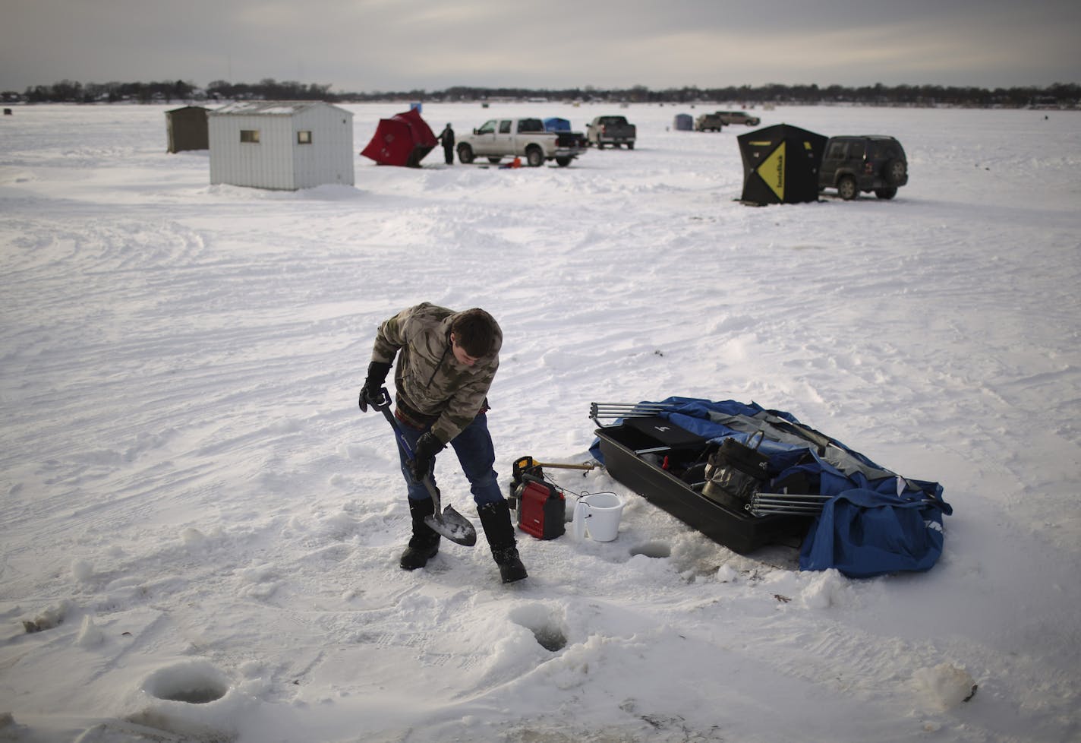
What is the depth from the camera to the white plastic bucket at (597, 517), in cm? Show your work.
Opposite edges: (573, 515), (622, 515)
Real size parallel to the image plane ≈ 28.4 cm
Apparent size = 622 − 573 = 49 px
Focal length ≈ 770 px
Distance from the camera = focal length × real size ÷ apparent size = 770 × 28.4 ÷ 49 = 446.3 cm
